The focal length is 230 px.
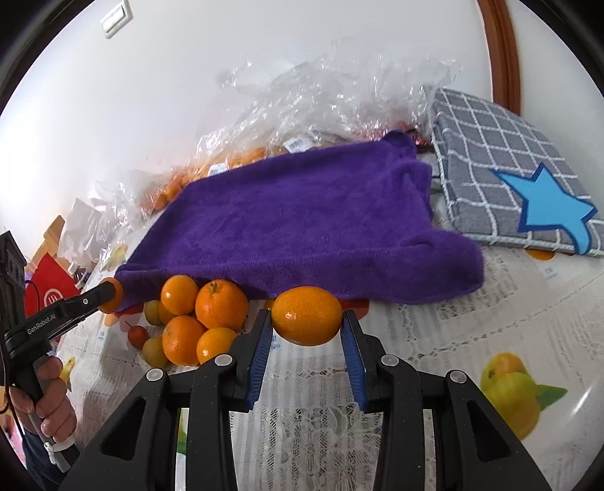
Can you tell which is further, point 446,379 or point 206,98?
point 206,98

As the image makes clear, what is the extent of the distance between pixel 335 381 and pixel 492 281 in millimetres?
138

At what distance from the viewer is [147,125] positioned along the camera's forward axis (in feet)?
1.292

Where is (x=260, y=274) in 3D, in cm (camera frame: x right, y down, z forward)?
(-3.4, 1.4, 16.9)

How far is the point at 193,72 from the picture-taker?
0.325 meters

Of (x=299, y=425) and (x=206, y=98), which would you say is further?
(x=206, y=98)

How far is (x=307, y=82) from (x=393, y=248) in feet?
1.160

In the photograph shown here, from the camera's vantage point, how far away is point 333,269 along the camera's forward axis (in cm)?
15.4

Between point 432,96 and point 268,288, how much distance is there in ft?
1.073

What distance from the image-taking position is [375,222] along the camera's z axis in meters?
0.213

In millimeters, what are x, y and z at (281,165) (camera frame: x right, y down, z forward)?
(-36, -129, 316)

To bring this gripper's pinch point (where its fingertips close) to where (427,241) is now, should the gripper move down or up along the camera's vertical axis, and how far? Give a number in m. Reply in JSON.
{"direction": "up", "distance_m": 0.046}

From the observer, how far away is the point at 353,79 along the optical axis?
0.266m

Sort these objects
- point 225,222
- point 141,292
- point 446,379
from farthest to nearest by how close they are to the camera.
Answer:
point 225,222 > point 141,292 > point 446,379

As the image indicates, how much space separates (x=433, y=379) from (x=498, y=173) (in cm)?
26.4

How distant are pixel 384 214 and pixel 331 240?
60 millimetres

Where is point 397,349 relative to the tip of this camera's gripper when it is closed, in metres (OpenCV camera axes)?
(0.056, 0.022, 0.002)

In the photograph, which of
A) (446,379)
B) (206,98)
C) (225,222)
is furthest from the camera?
(206,98)

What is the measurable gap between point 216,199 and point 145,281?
0.179 m

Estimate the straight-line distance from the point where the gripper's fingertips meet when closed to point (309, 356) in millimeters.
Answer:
35

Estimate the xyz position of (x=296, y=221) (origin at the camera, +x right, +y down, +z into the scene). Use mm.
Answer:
(-11, -37, 246)

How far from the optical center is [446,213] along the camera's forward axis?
0.668 feet

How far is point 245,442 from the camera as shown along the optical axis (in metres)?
0.108

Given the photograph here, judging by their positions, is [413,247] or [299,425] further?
[413,247]

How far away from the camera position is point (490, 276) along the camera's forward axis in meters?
0.140

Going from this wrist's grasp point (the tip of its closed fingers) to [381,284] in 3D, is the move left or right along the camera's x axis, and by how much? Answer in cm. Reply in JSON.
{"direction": "right", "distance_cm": 4.8}

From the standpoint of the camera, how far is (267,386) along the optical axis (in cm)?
13.6
